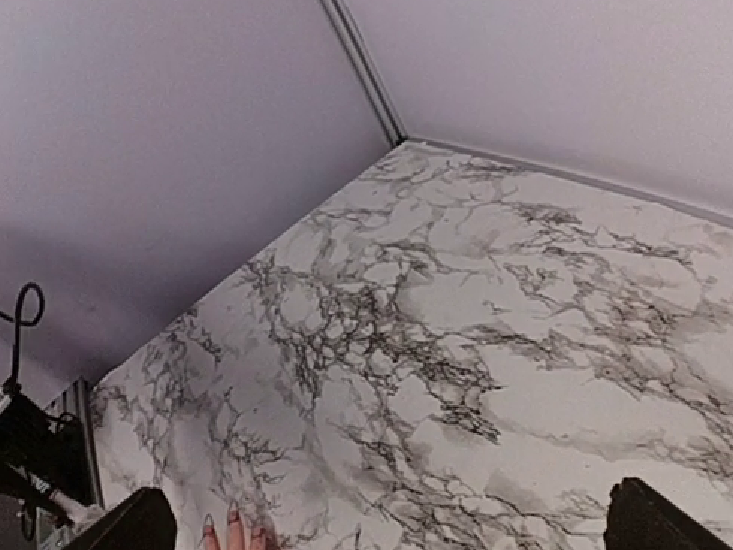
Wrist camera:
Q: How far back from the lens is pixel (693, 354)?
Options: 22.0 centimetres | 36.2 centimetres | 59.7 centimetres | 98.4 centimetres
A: 36.2 centimetres
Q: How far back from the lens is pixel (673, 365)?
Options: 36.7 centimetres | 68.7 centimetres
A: 36.7 centimetres
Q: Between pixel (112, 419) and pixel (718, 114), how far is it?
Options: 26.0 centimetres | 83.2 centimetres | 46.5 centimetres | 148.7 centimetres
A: 83.2 centimetres
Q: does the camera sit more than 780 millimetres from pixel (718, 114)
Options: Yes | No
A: No
